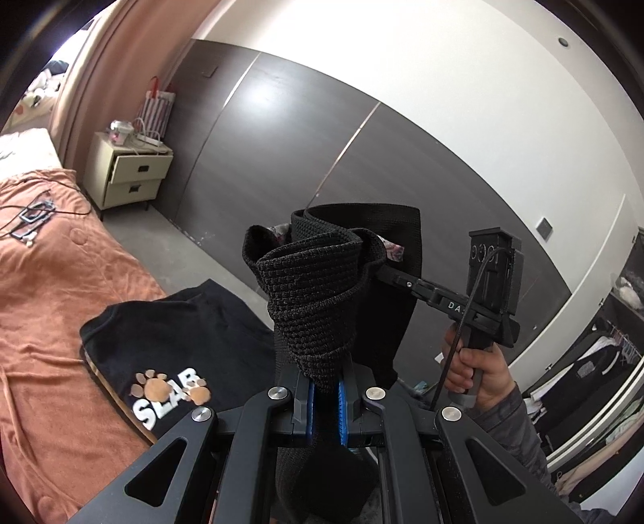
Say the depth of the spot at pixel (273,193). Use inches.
44.2

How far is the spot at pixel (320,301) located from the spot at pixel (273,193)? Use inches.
45.0

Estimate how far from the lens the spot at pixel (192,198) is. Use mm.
1225

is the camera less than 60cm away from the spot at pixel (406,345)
No

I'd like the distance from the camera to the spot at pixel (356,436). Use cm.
6.7

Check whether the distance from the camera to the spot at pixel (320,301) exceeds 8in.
No

